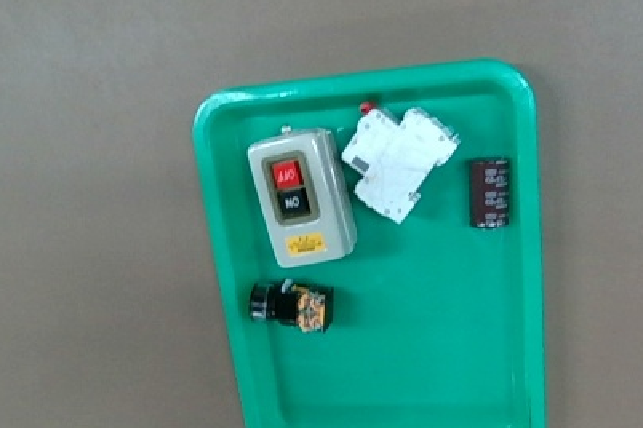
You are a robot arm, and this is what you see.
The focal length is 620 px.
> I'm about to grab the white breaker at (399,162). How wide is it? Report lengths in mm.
Approximately 61 mm.
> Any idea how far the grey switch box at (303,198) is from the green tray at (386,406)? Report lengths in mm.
211 mm
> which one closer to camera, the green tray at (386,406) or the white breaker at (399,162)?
Closer: the white breaker
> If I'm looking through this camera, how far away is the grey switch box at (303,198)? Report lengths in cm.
46.0 cm.
